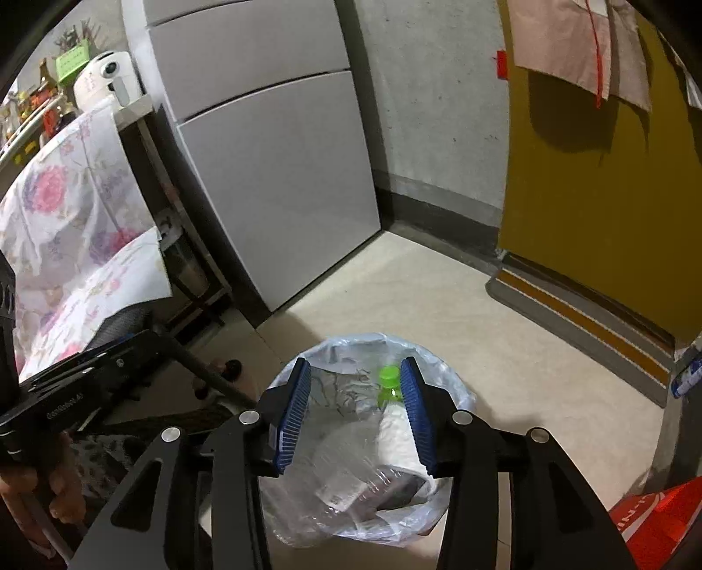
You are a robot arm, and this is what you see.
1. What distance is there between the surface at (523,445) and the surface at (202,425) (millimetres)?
~529 millimetres.
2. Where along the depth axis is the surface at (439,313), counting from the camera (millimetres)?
~710 millimetres.
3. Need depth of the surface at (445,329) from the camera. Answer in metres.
~0.675 metres.
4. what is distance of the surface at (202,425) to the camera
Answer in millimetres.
~416 millimetres.
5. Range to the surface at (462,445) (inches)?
~2.6 inches.
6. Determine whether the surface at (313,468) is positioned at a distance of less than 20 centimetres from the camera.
No.
